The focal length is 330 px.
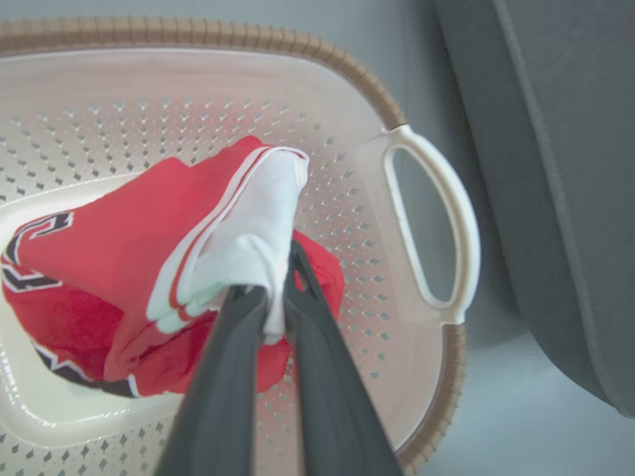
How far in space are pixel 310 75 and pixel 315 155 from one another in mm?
59

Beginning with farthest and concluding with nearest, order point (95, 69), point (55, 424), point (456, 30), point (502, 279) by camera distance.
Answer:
point (502, 279)
point (456, 30)
point (55, 424)
point (95, 69)

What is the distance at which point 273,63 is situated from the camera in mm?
178

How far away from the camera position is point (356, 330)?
238 mm

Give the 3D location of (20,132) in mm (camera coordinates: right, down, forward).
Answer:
(-162, -58, 155)

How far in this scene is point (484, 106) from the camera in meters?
0.367

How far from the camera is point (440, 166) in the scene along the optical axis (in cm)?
17.7

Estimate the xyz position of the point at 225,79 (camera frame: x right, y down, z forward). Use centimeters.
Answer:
(-5.4, -9.3, 18.1)

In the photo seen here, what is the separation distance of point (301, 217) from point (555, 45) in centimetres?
26.1

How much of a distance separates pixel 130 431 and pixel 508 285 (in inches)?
17.11

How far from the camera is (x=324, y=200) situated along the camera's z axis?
0.250 meters

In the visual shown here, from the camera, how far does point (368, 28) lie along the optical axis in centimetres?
38.9

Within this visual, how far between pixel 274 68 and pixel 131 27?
0.077 m

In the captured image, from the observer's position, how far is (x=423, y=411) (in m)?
0.178

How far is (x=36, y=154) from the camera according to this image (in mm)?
176

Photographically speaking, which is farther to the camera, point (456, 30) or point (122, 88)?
point (456, 30)

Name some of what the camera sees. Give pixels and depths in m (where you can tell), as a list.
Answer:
- garment (125, 232)
- basket (59, 119): 0.162 m

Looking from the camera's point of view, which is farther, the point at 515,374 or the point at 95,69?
the point at 515,374
